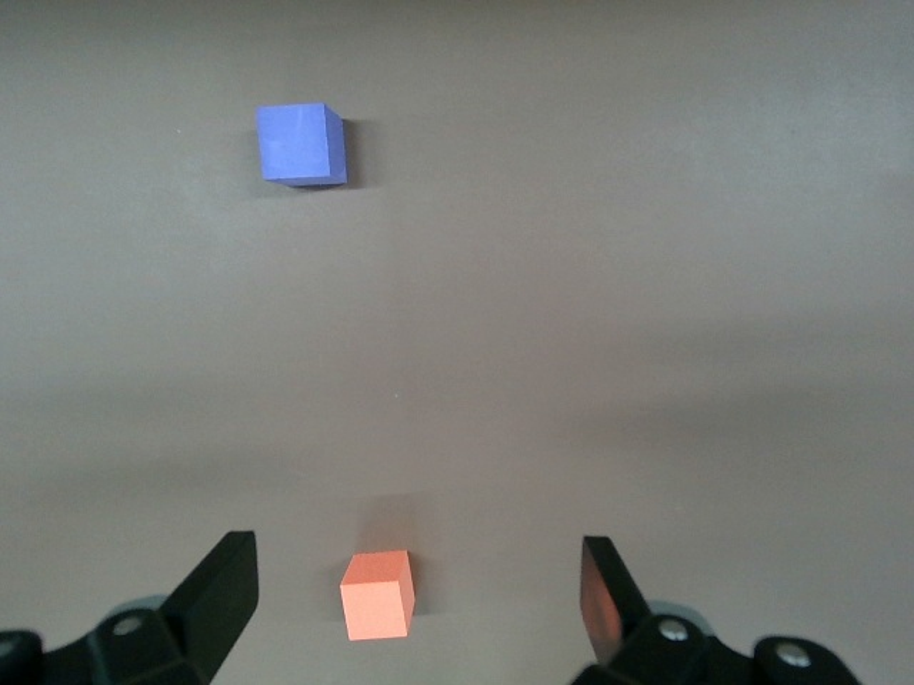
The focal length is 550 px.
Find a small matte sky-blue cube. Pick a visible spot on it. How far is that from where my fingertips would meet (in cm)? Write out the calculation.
Where the fingertips would meet: at (424, 545), depth ≈ 16.4 cm
Small matte sky-blue cube: at (303, 149), depth ≈ 47.2 cm
Forward = object depth - fingertip depth = 47.2 - 16.4 = 30.8 cm
Right of the fingertips ≈ -12.4 cm
Down from the fingertips ≈ -22.8 cm
Straight-line distance = √(forward² + right² + down²) = √(30.8² + (-12.4)² + (-22.8)²) = 40.3 cm
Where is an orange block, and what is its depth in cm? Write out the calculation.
Position in the image: (376, 588)
Edges: (373, 552), (381, 637)
Size in pixels = √((381 - 373)² + (637 - 552)²) = 85 px
Physical size ≈ 8.4 cm
Depth = focal length · physical size / size in pixels = 550 · 8.4 / 85 = 54.4 cm
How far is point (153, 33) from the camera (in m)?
0.511
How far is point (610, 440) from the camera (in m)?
0.571
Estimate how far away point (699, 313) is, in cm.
54.3
